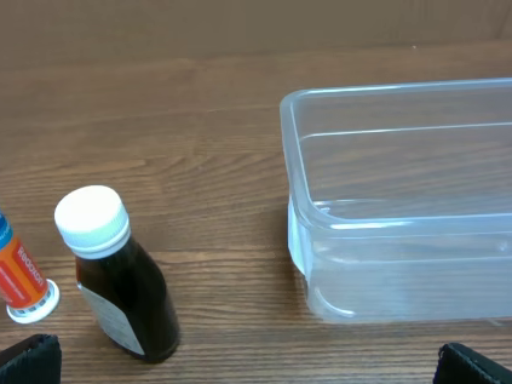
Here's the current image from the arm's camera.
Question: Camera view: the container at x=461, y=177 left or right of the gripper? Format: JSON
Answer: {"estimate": "right"}

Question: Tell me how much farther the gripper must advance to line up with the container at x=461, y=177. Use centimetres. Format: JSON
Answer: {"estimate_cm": 23.3}

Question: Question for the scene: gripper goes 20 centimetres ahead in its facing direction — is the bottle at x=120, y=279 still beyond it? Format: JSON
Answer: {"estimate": false}

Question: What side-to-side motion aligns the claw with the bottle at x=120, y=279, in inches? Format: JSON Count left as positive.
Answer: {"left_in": 2.4}

